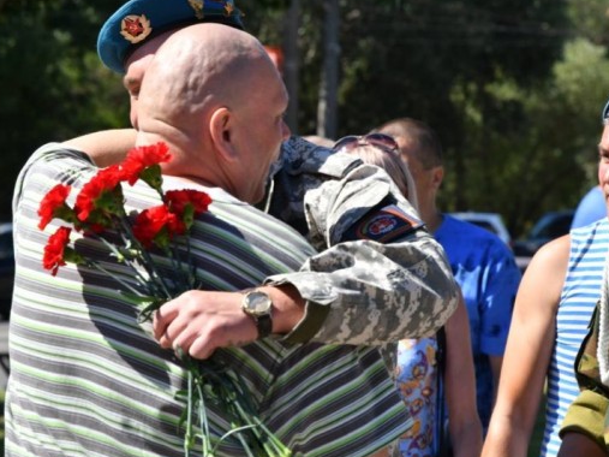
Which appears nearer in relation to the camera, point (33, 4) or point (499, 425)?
point (499, 425)

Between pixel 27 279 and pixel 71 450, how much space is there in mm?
325

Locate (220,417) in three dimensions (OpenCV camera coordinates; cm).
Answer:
(-14, 31, 231)

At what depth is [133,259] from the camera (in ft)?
7.70

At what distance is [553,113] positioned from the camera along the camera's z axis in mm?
46476

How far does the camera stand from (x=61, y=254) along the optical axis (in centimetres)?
232

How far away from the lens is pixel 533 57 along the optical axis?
118 ft

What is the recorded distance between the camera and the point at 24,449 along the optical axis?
2477mm

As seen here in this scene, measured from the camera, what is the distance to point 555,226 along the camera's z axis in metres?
31.0

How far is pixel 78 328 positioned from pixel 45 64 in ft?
85.1

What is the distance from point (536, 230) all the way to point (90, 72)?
13084 millimetres

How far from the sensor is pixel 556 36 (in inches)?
1481

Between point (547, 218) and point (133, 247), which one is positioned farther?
point (547, 218)

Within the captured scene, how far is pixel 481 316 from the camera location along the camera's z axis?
494 centimetres

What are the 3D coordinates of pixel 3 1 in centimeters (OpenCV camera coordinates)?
(-248, -186, 1154)

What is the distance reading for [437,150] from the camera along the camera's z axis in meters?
5.32

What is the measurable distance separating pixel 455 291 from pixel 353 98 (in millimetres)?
31999

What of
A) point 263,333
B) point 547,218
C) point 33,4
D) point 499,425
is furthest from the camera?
point 547,218

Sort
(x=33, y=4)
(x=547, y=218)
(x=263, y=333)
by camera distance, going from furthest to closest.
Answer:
(x=547, y=218)
(x=33, y=4)
(x=263, y=333)

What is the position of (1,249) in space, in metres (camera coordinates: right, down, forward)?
(-5.70, 0.39, 26.54)

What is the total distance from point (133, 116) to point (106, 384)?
54cm

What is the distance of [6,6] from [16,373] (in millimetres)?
9873
